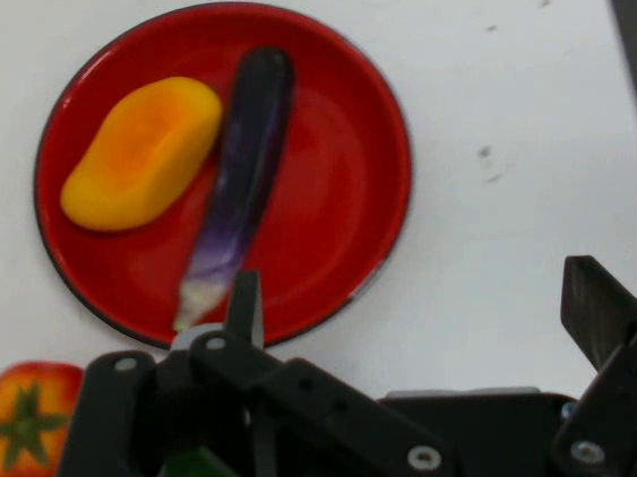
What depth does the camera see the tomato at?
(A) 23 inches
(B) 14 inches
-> B
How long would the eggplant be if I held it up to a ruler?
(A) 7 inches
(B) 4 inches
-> A
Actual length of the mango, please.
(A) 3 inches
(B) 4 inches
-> B
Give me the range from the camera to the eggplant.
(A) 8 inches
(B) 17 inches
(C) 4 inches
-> B
